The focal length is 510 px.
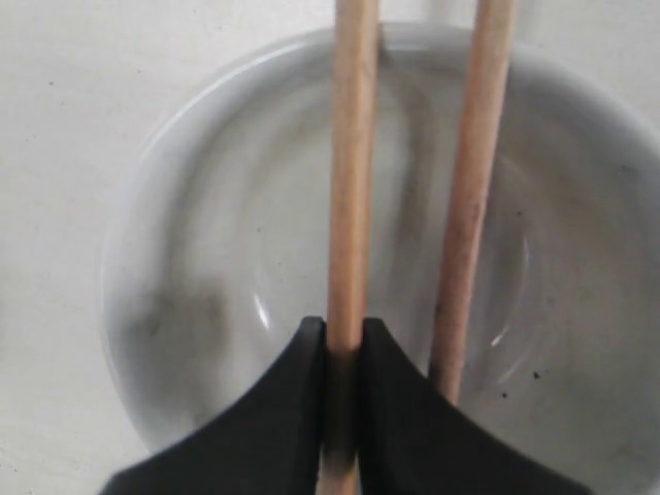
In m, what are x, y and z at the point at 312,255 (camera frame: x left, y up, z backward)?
(0.005, -0.008, -0.154)

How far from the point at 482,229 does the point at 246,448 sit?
96 millimetres

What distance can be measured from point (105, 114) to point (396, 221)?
0.10 m

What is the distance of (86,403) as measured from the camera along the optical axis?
0.624 ft

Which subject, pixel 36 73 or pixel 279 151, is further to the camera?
pixel 36 73

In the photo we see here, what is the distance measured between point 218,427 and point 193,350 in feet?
0.25

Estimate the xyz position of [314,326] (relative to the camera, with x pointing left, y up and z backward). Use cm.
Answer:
(0.3, -2.1, -10.9)

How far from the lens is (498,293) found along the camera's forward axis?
0.14 m

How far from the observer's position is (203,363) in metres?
0.14

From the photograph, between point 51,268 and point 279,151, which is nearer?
point 279,151

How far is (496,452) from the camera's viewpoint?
0.214 feet

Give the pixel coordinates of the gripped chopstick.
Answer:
(352,187)

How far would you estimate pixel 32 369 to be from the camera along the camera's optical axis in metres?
0.19

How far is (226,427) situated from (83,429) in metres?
0.15

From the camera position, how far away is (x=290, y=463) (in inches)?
2.38

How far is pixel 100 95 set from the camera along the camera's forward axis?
16.1 centimetres

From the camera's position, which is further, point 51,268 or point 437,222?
point 51,268

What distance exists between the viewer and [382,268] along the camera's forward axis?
0.15 metres
